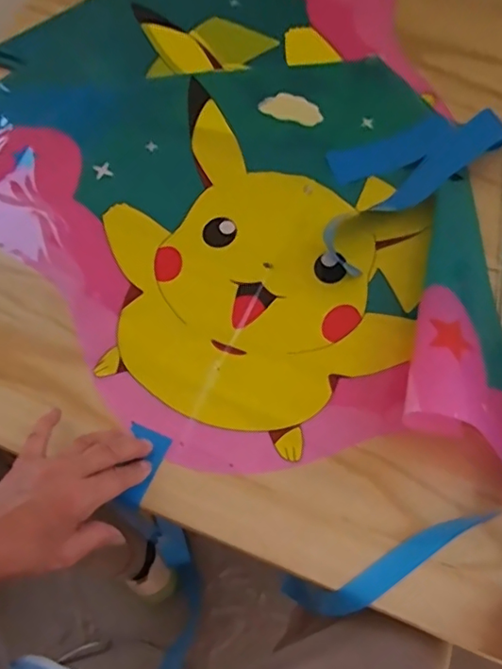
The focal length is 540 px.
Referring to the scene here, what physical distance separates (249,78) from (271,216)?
0.186 m

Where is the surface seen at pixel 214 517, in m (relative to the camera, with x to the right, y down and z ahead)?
(-0.031, 0.155, 0.431)

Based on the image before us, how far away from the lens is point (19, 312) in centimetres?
54.2

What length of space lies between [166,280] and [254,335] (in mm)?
106

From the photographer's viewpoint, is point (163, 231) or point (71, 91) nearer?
point (163, 231)

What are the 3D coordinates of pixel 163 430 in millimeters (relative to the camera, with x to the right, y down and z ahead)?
(-79, 90, 481)

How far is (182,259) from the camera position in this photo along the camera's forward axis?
1.878ft

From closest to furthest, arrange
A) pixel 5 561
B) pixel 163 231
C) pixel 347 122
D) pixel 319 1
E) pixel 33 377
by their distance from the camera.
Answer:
pixel 5 561 < pixel 33 377 < pixel 163 231 < pixel 347 122 < pixel 319 1

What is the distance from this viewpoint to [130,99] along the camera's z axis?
666 mm

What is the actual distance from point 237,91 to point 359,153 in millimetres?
158

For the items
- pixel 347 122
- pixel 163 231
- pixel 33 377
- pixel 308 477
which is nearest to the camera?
pixel 308 477

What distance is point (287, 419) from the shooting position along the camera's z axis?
0.491 m

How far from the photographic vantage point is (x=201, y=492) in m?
0.446

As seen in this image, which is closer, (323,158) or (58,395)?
(58,395)

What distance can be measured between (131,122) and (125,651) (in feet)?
2.505

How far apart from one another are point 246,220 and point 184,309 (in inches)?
4.79

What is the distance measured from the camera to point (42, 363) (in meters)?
0.518

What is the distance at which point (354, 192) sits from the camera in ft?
2.014

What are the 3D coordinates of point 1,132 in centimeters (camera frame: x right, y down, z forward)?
(-26.7, -20.5, 63.4)

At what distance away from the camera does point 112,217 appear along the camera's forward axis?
23.41 inches

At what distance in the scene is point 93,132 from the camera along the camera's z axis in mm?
647

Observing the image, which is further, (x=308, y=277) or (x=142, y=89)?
(x=142, y=89)

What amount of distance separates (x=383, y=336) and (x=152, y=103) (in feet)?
1.222
